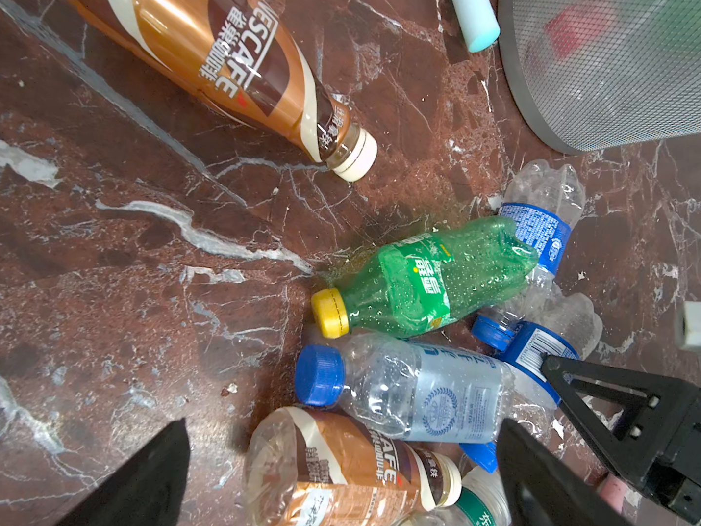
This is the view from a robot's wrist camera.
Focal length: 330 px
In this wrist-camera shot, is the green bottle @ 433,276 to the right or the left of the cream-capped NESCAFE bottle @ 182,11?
right
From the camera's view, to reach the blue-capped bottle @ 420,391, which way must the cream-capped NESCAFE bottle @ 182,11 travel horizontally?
right
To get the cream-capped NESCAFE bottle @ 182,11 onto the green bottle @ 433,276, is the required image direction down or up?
down
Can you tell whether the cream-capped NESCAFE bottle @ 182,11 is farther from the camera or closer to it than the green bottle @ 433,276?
closer
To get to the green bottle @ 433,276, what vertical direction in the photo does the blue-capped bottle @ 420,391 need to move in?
up
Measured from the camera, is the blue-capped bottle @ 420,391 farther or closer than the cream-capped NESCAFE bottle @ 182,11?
farther
